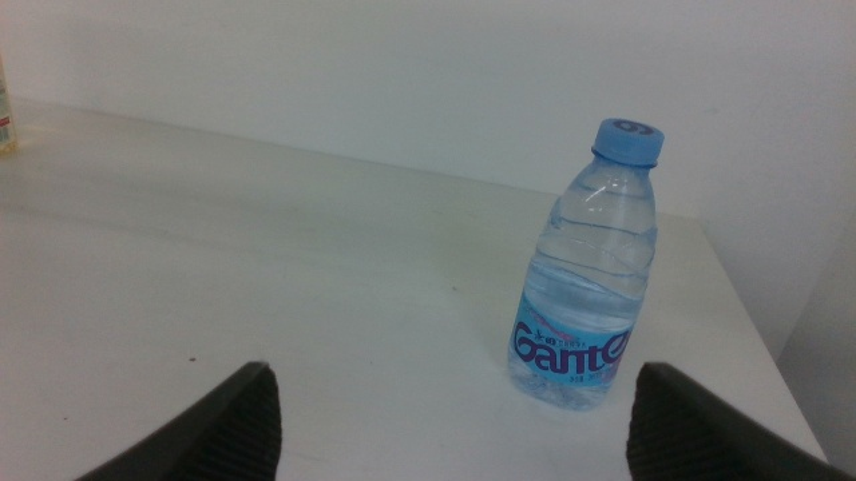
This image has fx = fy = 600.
<question>The blue cap @ (629,142) or the bottle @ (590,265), which is larger in reality?</question>
<answer>the bottle</answer>
<question>With the wrist camera held in place, toward which side should the bottle be moved to centre it horizontally in the image?</question>
<answer>left</answer>
<question>Considering only the image's vertical axis, to reach the blue cap @ (629,142), which way does the bottle need to move?</question>
<answer>up</answer>
